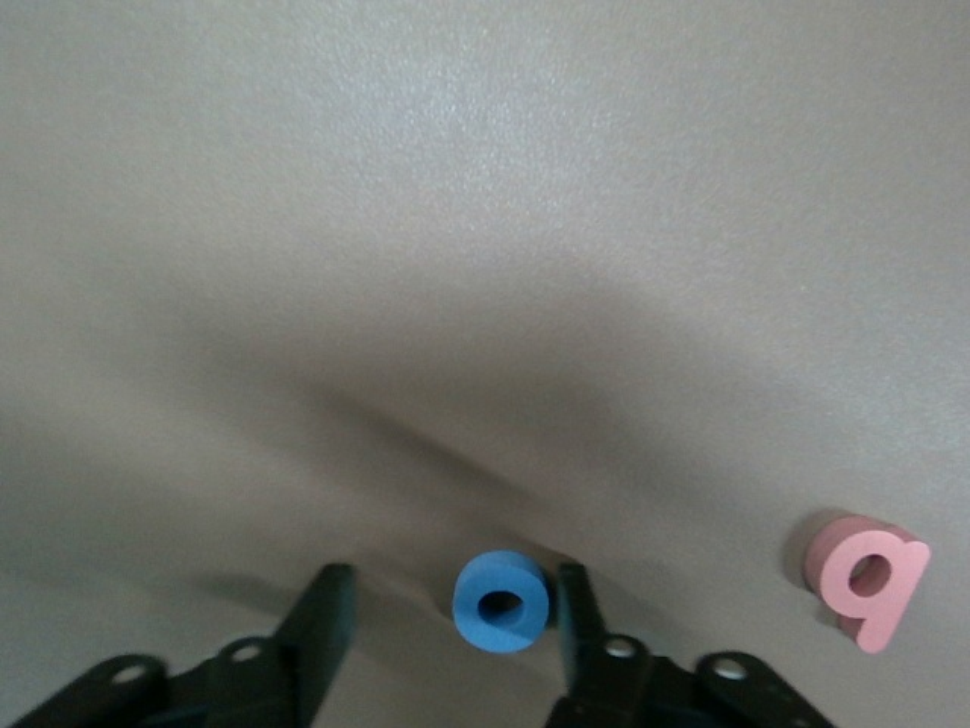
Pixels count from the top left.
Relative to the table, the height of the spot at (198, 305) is 0.000 m.
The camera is 0.141 m above the table.
